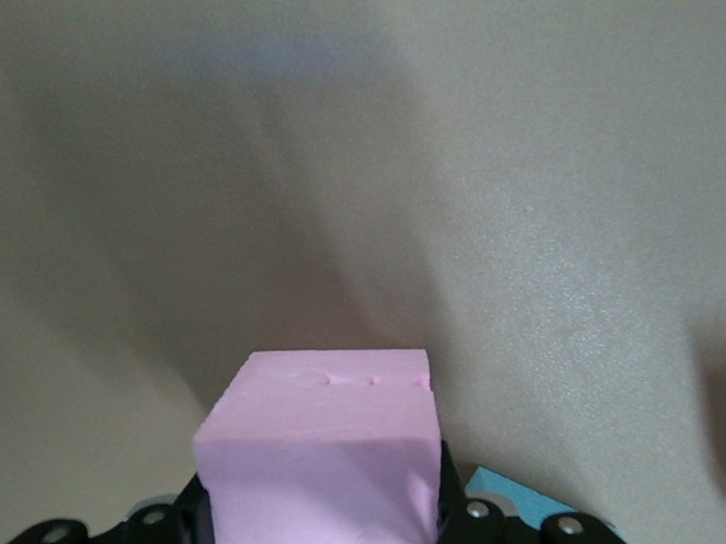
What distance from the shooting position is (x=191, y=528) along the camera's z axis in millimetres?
114

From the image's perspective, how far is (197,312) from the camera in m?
0.174

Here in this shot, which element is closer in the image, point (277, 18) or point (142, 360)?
point (277, 18)

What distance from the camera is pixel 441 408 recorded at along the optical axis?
17.5 cm

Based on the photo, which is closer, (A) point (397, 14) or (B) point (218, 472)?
(B) point (218, 472)

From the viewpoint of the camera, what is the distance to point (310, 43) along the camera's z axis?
15.4 cm

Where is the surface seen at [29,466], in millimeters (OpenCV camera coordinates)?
(-132, 77, 192)

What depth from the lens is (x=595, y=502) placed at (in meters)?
0.178

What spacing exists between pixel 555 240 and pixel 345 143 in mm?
75

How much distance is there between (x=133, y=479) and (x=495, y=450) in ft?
0.459

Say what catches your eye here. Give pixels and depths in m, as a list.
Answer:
- pink block [324, 483]: 0.120 m

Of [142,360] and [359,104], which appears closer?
[359,104]

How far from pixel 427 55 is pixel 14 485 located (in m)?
0.225

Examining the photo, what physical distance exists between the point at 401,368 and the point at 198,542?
74 millimetres

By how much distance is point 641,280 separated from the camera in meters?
0.161

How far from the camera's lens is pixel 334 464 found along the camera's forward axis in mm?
119

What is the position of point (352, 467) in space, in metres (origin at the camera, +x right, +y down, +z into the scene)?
(-0.003, 0.048, 0.118)

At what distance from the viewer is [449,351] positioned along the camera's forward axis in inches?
6.70
